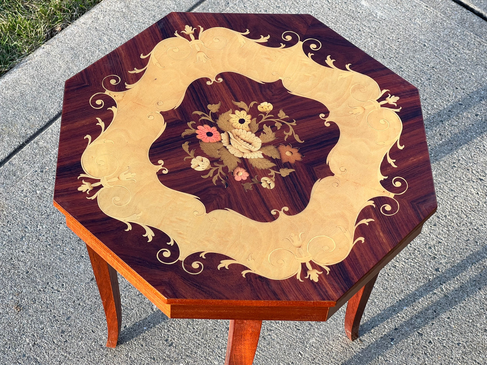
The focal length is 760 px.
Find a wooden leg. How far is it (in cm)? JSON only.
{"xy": [108, 295], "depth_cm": 101.7}
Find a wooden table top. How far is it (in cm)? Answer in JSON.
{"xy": [244, 161], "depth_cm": 90.0}
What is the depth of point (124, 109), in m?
0.942
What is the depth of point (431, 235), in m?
1.245
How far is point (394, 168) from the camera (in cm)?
89.9
